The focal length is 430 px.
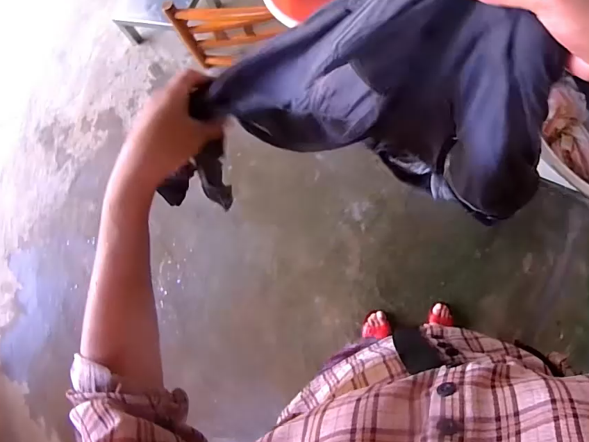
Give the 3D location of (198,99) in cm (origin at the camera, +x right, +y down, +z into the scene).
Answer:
(-9.7, -11.2, 39.5)

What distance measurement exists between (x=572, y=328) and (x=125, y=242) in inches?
58.36

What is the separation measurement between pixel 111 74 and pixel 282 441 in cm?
180.6

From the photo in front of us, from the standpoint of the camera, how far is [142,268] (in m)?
0.364

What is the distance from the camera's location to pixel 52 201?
1657 mm

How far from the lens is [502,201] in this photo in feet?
1.484

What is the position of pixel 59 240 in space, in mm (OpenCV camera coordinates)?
(-1037, 107, 1648)

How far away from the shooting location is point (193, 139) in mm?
389

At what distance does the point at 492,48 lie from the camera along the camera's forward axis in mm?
249

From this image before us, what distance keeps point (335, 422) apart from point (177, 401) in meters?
0.179

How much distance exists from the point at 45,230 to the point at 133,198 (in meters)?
1.658

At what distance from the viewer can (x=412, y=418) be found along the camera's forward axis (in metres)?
0.244

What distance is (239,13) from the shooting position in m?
1.252

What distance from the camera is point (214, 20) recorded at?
1.291 metres

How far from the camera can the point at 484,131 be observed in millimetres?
325

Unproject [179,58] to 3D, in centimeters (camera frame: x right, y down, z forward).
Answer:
(-50.3, -62.7, 161.9)
